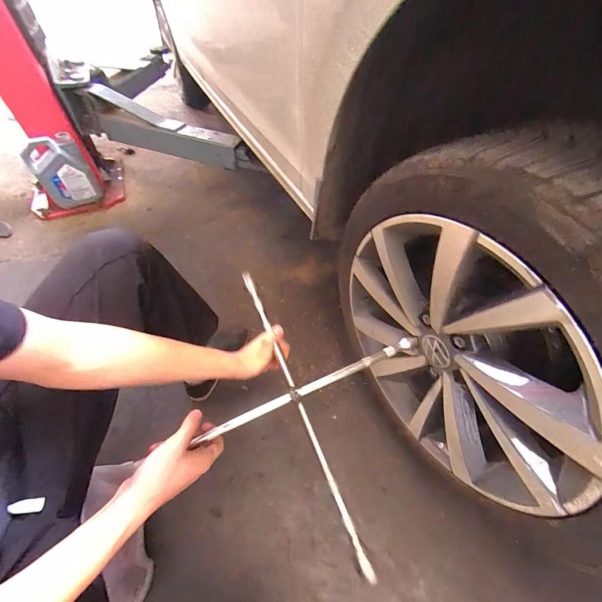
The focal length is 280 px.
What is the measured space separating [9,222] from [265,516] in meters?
1.62

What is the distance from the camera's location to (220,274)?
102.3cm

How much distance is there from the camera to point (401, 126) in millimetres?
523

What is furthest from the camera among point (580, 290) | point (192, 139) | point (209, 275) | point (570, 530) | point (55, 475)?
point (192, 139)

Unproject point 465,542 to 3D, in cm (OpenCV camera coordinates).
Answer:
(36.8, 54.2, 62.6)

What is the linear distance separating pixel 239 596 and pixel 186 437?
0.45 m

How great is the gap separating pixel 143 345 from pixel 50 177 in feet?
4.27

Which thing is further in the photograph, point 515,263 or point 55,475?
point 55,475

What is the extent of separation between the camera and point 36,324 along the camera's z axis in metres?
0.32

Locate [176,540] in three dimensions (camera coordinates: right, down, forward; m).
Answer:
(-0.273, 0.525, 0.613)

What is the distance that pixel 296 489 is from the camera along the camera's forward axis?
0.68m

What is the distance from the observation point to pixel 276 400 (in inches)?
17.66

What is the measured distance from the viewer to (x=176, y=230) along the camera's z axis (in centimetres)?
129.1

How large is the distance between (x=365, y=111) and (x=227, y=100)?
709mm

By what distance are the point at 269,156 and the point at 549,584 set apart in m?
1.21

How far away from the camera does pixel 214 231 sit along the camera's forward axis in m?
1.26

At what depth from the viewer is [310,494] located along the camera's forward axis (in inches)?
26.54

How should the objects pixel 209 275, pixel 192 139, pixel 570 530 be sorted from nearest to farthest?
pixel 570 530, pixel 209 275, pixel 192 139

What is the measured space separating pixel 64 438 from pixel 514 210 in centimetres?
70.6

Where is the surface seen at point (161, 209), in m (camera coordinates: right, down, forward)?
(-0.692, -0.451, 1.380)

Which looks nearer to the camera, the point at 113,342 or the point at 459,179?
the point at 459,179

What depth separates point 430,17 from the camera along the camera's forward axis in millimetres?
321

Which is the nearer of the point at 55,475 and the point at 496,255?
the point at 496,255
